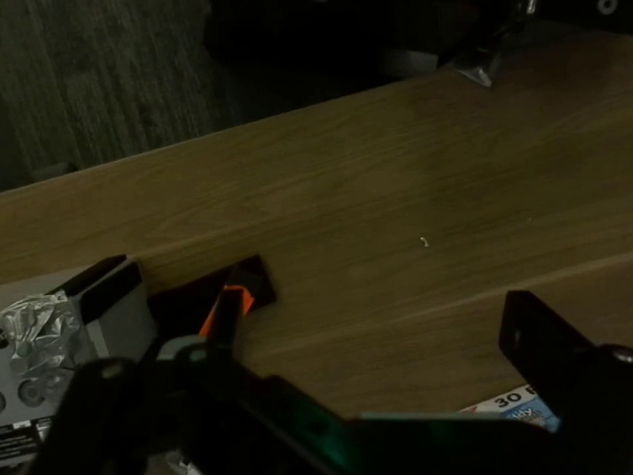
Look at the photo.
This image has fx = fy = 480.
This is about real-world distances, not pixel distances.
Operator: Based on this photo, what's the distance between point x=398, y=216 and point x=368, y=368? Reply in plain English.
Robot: Somewhere around 20.8 centimetres.
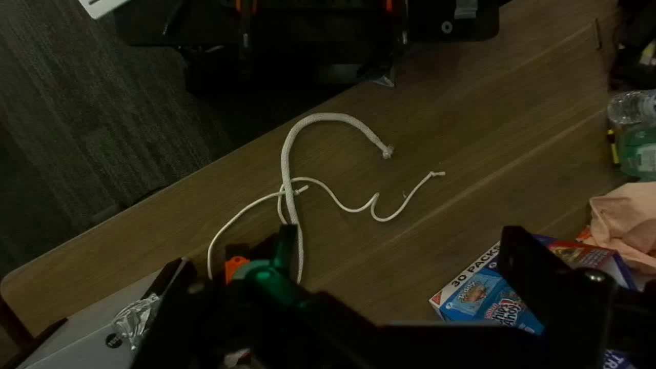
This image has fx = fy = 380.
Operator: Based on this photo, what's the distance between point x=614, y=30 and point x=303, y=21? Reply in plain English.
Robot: Somewhere around 68.8 centimetres.
